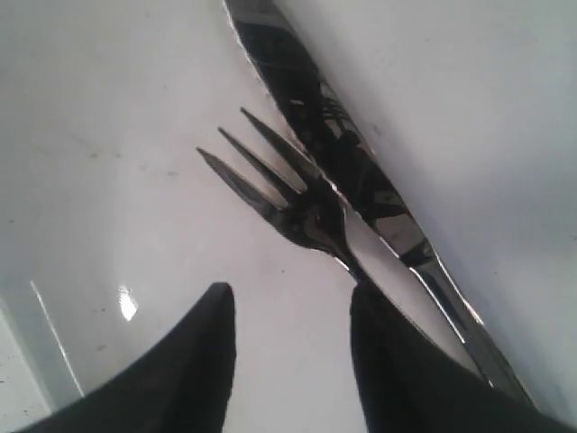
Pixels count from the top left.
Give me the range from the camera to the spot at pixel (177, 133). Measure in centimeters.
about 13.0 cm
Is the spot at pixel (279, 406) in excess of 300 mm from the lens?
no
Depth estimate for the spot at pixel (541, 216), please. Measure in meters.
about 0.141 m
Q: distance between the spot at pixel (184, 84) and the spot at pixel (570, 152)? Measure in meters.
about 0.116 m
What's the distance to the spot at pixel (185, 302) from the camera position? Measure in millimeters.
about 145 mm
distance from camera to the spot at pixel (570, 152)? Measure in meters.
about 0.135 m
